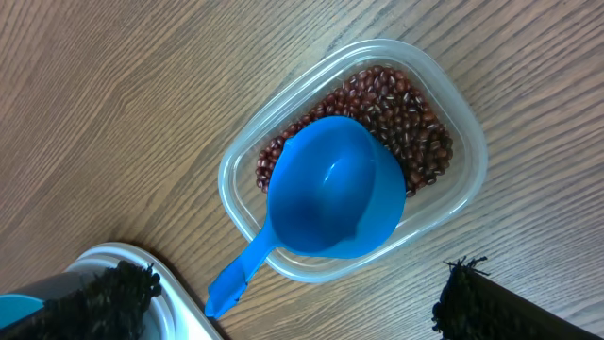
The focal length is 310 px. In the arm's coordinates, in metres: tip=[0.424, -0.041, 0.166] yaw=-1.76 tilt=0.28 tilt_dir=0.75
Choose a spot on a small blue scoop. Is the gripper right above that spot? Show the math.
Small blue scoop: at (336, 192)
Going straight down, the gripper lands at: (343, 169)
Error right in the image ~ -0.004 m
Error up in the image ~ -0.016 m
Image right, in the arm's axes = (cos(yaw), sin(yaw)) = (cos(-1.76), sin(-1.76)) = (-0.188, -0.982)
Image up, in the arm's axes = (-sin(yaw), cos(yaw)) = (0.982, -0.188)
Move = error right * image right + error up * image up = -0.004 * (-0.188, -0.982) + (-0.016) * (0.982, -0.188) = (-0.015, 0.007) m
Target = tip + move = (0.424, -0.041) + (-0.015, 0.007) = (0.409, -0.034) m
Distance to move = sqrt((-0.015)**2 + 0.007**2) = 0.017 m
Lined up (within 0.02 m)? 0.017 < 0.02, so yes
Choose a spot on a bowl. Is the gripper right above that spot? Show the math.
Bowl: at (439, 201)
Going straight down, the gripper lands at: (343, 169)
Error right in the image ~ 0.060 m
Error up in the image ~ -0.007 m
Image right, in the arm's axes = (cos(yaw), sin(yaw)) = (cos(-1.76), sin(-1.76)) = (-0.188, -0.982)
Image up, in the arm's axes = (-sin(yaw), cos(yaw)) = (0.982, -0.188)
Move = error right * image right + error up * image up = 0.060 * (-0.188, -0.982) + (-0.007) * (0.982, -0.188) = (-0.018, -0.058) m
Target = tip + move = (0.424, -0.041) + (-0.018, -0.058) = (0.406, -0.099) m
Distance to move = sqrt((-0.018)**2 + (-0.058)**2) = 0.061 m
Lined up (within 0.02 m)? 0.061 >= 0.02, so no
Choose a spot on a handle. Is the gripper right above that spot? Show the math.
Handle: at (227, 287)
Going straight down, the gripper lands at: (343, 169)
Error right in the image ~ -0.071 m
Error up in the image ~ -0.076 m
Image right, in the arm's axes = (cos(yaw), sin(yaw)) = (cos(-1.76), sin(-1.76)) = (-0.188, -0.982)
Image up, in the arm's axes = (-sin(yaw), cos(yaw)) = (0.982, -0.188)
Move = error right * image right + error up * image up = -0.071 * (-0.188, -0.982) + (-0.076) * (0.982, -0.188) = (-0.061, 0.084) m
Target = tip + move = (0.424, -0.041) + (-0.061, 0.084) = (0.363, 0.043) m
Distance to move = sqrt((-0.061)**2 + 0.084**2) = 0.104 m
Lined up (within 0.02 m)? 0.104 >= 0.02, so no
